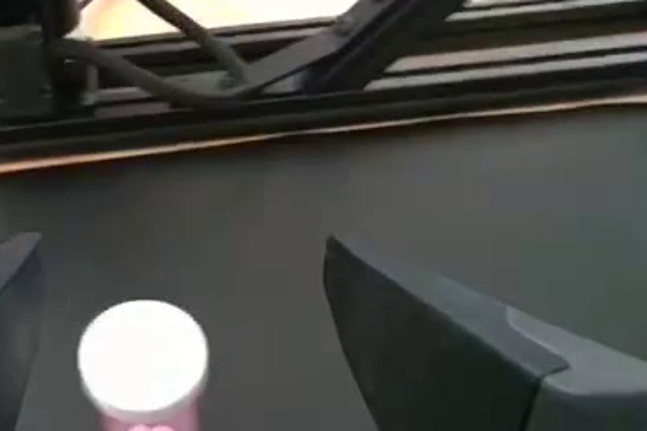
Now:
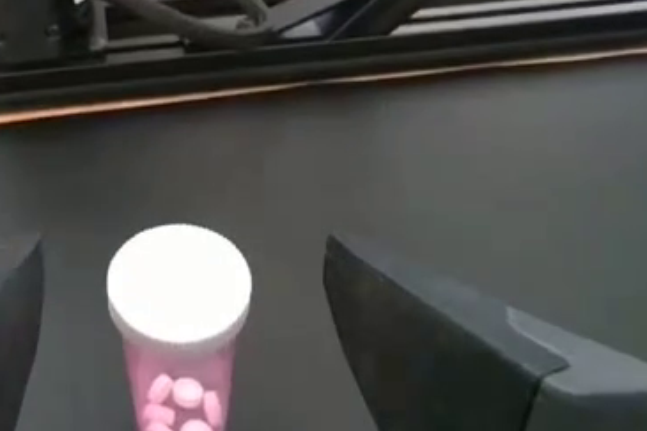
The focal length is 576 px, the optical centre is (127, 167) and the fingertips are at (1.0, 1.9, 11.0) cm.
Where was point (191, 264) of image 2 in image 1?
[154, 340]
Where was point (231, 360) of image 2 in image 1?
[198, 415]
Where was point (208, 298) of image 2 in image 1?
[170, 369]
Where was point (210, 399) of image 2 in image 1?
out of view
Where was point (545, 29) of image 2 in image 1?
[518, 81]
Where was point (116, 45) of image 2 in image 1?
[106, 99]
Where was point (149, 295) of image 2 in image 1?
[118, 367]
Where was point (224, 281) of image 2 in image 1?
[184, 351]
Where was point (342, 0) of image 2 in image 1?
[316, 60]
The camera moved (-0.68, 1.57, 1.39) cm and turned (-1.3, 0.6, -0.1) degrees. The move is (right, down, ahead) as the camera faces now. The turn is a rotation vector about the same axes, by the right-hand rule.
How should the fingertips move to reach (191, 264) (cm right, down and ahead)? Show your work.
Match in image 1: (154, 340)
Lens distortion: small
Without the rotation = (154, 340) rotated by (1.3, -0.6, 0.1) degrees = (148, 326)
Disparity in y = 326 - 264 = 62 px
Pixels from centre = 326 - 167 = 159 px
Depth = (focal length * move down - pixels from centre * move ahead) / disparity = (576 * 1.57 - 159 * 1.39) / 62 = (904.32 - 221.01) / 62 = 683.31 / 62 = 11.0 cm
Right of the camera = (x - centre x) * depth / focal length = (191 - 127) * 11.0 / 576 = 1.2 cm
Down from the camera = (y - centre y) * depth / focal length = (264 - 167) * 11.0 / 576 = 1.9 cm
From the fingertips = (right, down, depth) - fingertips = (1.2, 1.9, 11.0) - (1.0, 1.9, 11.0) = (0.2, 0.0, 0.0) cm
If I closed now, would that point be between the fingertips? yes
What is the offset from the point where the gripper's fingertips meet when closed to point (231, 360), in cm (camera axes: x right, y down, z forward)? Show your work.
Match in image 1: (198, 415)
Lens distortion: small
Without the rotation = (198, 415) rotated by (1.3, -0.6, 0.1) degrees = (191, 399)
Disparity in x = 191 - 231 = -40 px
Pixels from centre = 191 - 127 = 64 px
Depth = (focal length * move right - pixels from centre * move ahead) / disparity = (576 * (-0.68) - 64 * 1.39) / (-40) = (-391.68 - 88.96) / (-40) = -480.64 / (-40) = 12.0 cm
Right of the camera = (x - centre x) * depth / focal length = (231 - 127) * 12.0 / 576 = 2.2 cm
Down from the camera = (y - centre y) * depth / focal length = (360 - 167) * 12.0 / 576 = 4.0 cm
From the fingertips = (right, down, depth) - fingertips = (2.2, 4.0, 12.0) - (1.0, 1.9, 11.0) = (1.2, 2.1, 1.0) cm
If I closed now, would that point be between the fingertips? no
